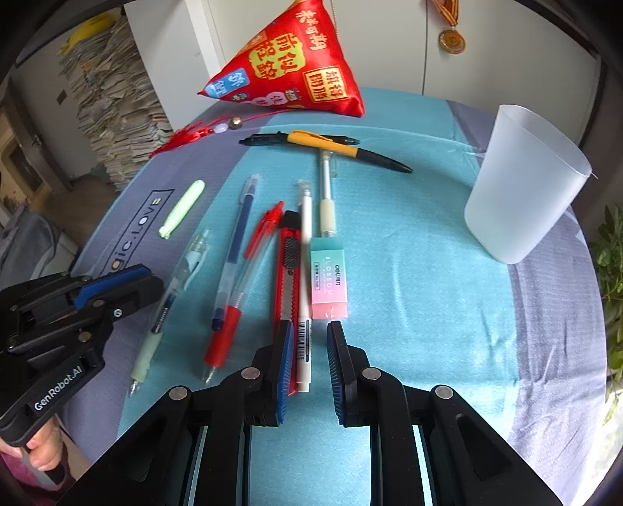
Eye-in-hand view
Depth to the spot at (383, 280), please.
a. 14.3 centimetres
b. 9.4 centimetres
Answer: a
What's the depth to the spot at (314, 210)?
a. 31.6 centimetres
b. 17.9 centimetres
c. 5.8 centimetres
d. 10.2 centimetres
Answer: b
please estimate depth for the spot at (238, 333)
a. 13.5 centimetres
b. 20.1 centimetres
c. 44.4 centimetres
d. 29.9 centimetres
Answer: a
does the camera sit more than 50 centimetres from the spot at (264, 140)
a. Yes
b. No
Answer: b
